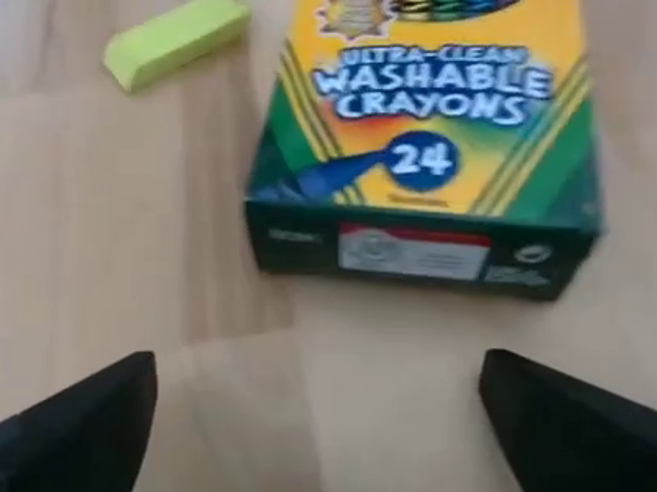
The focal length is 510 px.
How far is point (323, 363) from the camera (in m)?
0.12
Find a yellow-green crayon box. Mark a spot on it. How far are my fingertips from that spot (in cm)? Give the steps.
Where the fingertips would meet: at (320, 369), depth ≈ 10.9 cm
Yellow-green crayon box: at (426, 177), depth ≈ 10.3 cm
Ahead = object depth - fingertip depth = 10.3 - 10.9 = -0.6 cm
Right of the fingertips ≈ 2.1 cm
Down from the fingertips ≈ -4.0 cm
Distance = sqrt(ahead^2 + right^2 + down^2) = sqrt((-0.6)^2 + 2.1^2 + (-4.0)^2) = 4.6 cm
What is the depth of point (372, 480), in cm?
10.5
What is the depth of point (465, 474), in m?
0.10
